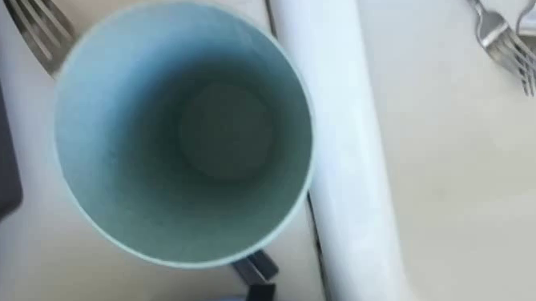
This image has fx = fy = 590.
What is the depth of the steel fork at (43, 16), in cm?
30.2
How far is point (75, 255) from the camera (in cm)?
32.8
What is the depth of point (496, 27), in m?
0.495
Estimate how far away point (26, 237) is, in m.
0.324
